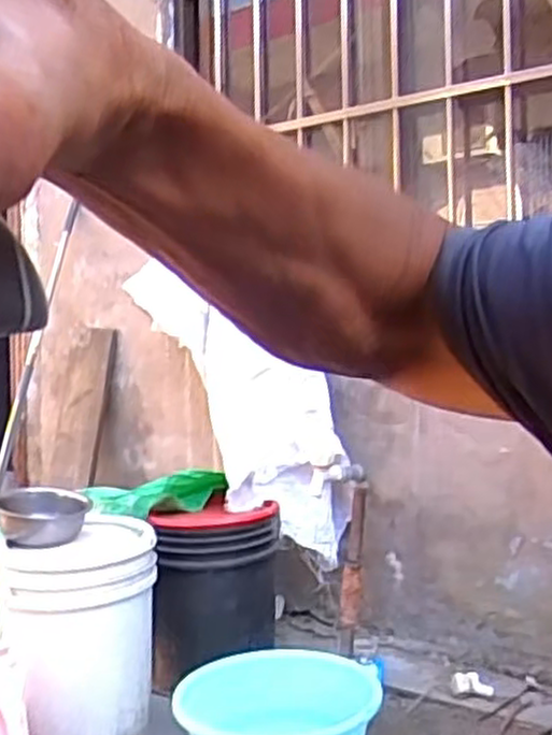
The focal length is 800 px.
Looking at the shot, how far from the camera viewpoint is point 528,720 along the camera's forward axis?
1509 millimetres

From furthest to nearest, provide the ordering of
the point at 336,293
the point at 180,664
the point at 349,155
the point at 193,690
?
the point at 349,155 > the point at 180,664 > the point at 193,690 > the point at 336,293

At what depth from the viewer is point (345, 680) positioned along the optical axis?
4.804ft

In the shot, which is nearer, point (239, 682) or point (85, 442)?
point (239, 682)

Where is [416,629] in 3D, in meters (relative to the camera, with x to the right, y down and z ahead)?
(0.328, 0.606, 1.865)

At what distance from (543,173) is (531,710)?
1.165 m

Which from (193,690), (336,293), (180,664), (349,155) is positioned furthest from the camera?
(349,155)

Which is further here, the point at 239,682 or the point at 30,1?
the point at 239,682

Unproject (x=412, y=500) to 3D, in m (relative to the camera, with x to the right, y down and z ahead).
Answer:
(0.330, 0.320, 1.928)

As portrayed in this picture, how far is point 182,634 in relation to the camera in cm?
172.4

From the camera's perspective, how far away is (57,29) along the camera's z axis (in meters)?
0.152

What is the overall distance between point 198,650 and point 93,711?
300 millimetres

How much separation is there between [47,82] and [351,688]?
56.96 inches

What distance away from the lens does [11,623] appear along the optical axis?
4.766ft

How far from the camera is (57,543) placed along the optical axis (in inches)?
62.01

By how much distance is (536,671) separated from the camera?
166.8 centimetres

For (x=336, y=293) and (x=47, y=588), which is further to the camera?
(x=47, y=588)

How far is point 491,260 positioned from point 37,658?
1.356 meters

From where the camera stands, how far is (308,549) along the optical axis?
1.885m

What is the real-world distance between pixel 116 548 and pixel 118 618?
131 millimetres

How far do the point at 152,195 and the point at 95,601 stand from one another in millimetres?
1360

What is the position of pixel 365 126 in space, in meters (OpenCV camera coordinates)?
(0.227, -0.613, 2.001)

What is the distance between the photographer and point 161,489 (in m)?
1.811
